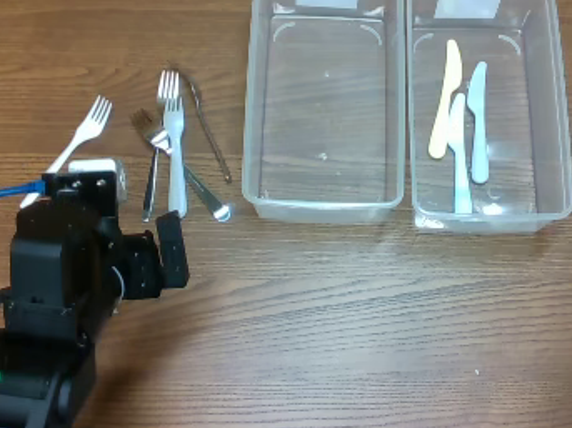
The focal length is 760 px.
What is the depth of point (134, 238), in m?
0.655
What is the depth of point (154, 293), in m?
0.678
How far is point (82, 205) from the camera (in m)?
0.568
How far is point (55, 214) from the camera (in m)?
0.551
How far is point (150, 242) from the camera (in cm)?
66.0
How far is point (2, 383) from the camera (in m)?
0.500
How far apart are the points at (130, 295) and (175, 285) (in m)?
0.041
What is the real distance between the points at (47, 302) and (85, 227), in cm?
5.9
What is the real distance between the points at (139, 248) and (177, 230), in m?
0.039
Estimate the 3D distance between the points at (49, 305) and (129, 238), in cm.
12.6
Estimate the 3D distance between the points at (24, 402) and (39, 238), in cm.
10.8
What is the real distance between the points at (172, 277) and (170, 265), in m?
0.012
